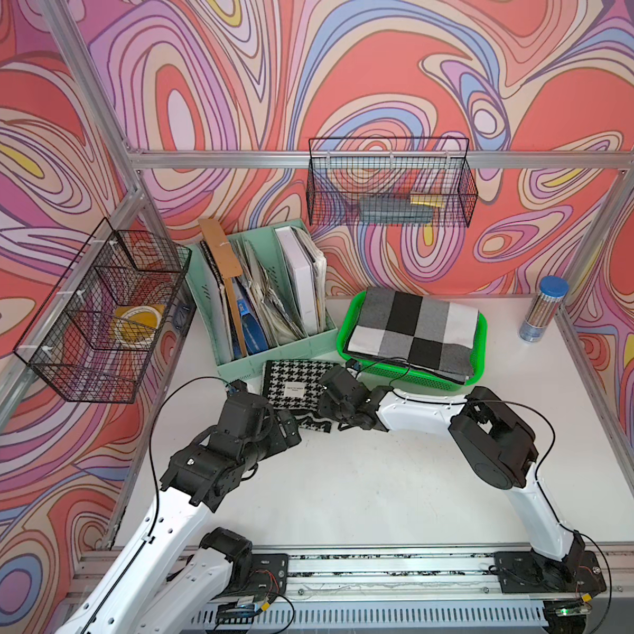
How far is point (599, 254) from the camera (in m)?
1.08
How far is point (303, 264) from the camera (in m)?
0.94
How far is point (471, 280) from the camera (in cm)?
122.2
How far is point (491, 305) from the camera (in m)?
1.24
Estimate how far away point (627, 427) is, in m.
0.97
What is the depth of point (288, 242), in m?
0.99
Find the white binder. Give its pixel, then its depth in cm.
(282, 329), 105.5 cm
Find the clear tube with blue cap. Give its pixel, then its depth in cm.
(552, 289), 98.0 cm
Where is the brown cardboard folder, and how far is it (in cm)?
(231, 270), 81.2 cm
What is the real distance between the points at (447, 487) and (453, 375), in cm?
25.2
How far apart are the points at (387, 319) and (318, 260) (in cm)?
23.5
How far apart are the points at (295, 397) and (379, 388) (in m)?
0.29
